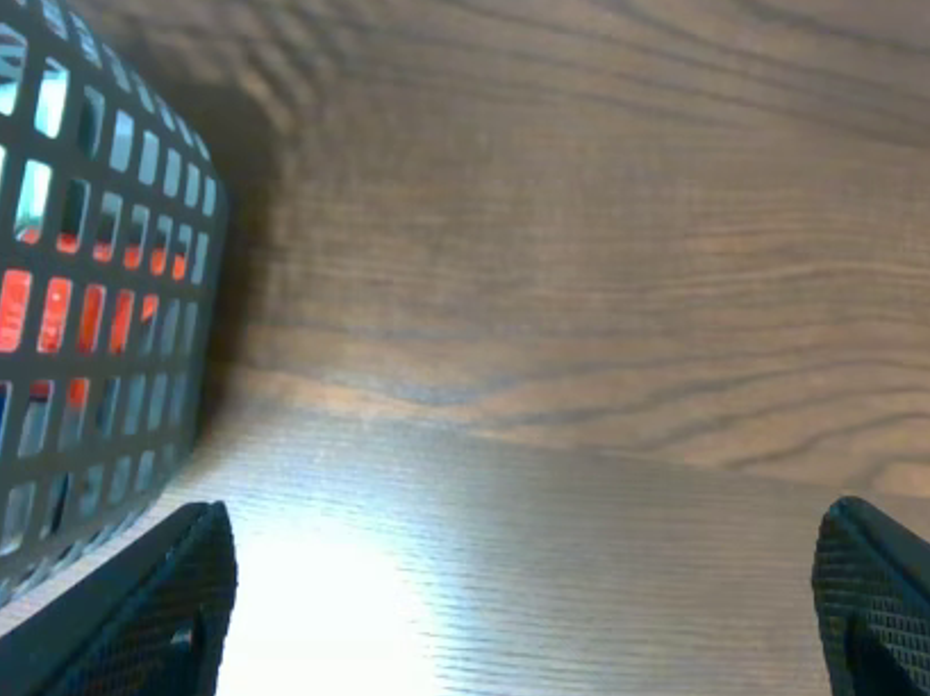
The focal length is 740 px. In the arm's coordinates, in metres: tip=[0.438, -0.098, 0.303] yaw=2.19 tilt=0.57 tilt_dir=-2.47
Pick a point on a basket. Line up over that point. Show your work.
Basket: at (21, 194)
Going straight down, the gripper lands at: (550, 436)
Gap right in the image ≈ -0.161 m
Gap up in the image ≈ 0.081 m
Image right, in the arm's axes = (cos(yaw), sin(yaw)) = (cos(2.19), sin(2.19)) = (-0.580, 0.814)
Image up, in the arm's axes = (-sin(yaw), cos(yaw)) = (-0.814, -0.580)
Move = gap right × image right + gap up × image up = -0.161 × (-0.580, 0.814) + 0.081 × (-0.814, -0.580) = (0.027, -0.178) m
Goal = tip + move = (0.438, -0.098) + (0.027, -0.178) = (0.465, -0.276) m
Distance to move = √(0.027² + (-0.178)²) = 0.180 m
Lined up before the move (within 0.02 m)? 0.180 ≥ 0.02, so no
